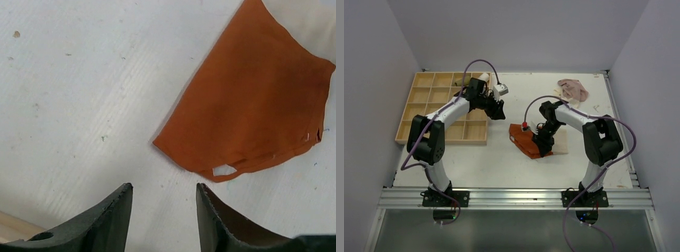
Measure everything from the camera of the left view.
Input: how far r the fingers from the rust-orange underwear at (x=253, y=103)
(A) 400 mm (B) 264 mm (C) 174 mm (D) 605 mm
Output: C
